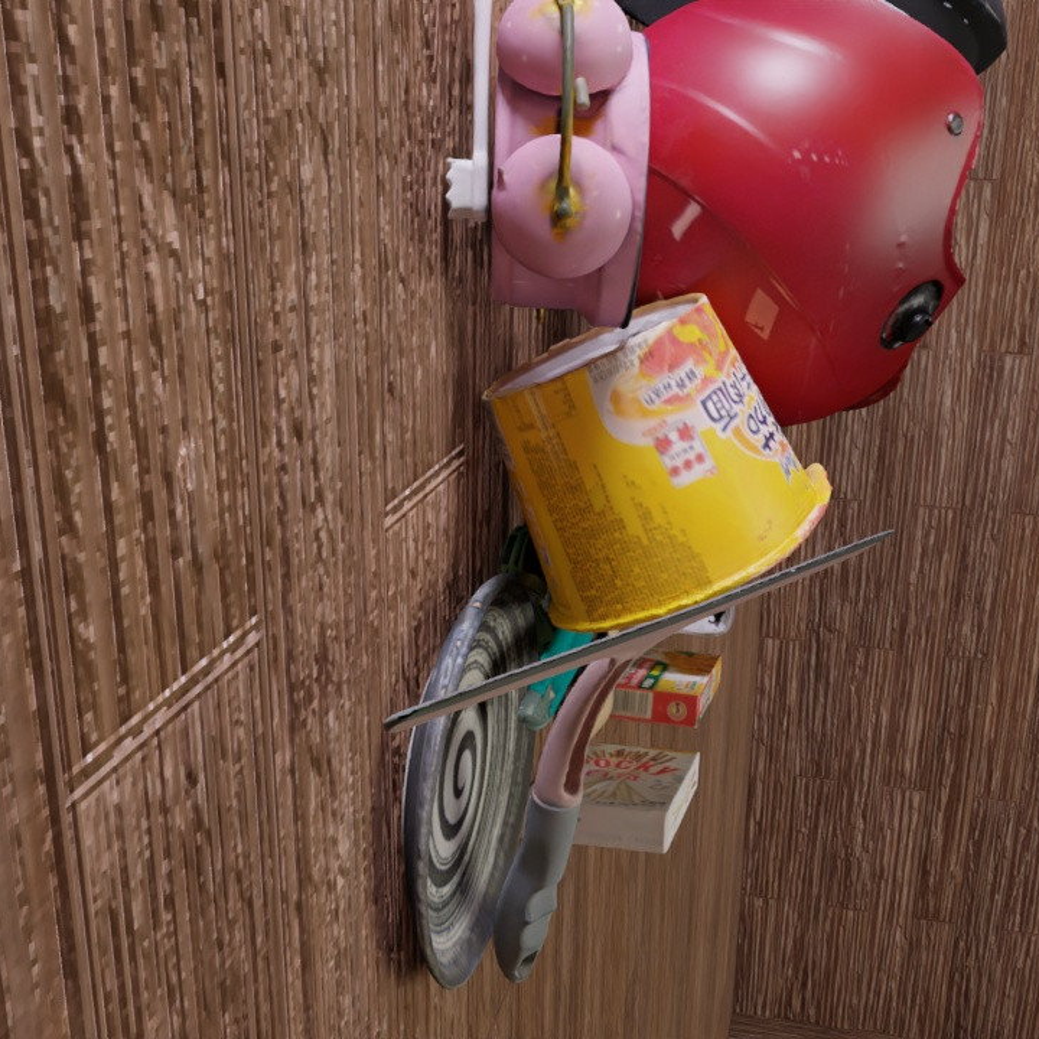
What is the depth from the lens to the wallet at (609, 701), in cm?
86.3
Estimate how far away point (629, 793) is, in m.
0.786
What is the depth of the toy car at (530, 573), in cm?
66.2
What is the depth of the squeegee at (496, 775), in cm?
55.6
